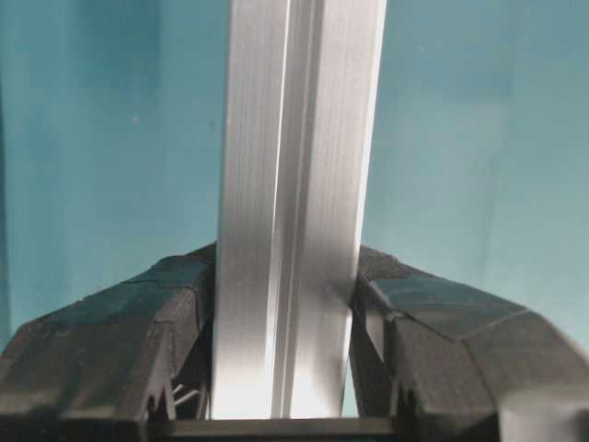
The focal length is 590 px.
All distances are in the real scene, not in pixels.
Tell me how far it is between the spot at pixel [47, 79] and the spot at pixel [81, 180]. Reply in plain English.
About 7.0 cm, straight-line.

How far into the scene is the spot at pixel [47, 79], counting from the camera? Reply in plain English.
37.9 cm from the camera.

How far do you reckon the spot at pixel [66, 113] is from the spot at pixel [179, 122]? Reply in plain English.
7.4 cm

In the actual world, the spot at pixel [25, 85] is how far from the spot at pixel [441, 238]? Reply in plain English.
Roughly 30.3 cm in a straight line.

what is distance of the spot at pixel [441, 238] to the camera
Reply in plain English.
Around 42.7 cm.

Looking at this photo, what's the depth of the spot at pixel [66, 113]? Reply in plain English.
Depth: 39.0 cm.

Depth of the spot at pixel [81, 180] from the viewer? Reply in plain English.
40.3 cm, roughly.

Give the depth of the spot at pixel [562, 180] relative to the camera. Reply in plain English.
41.3 cm, roughly.

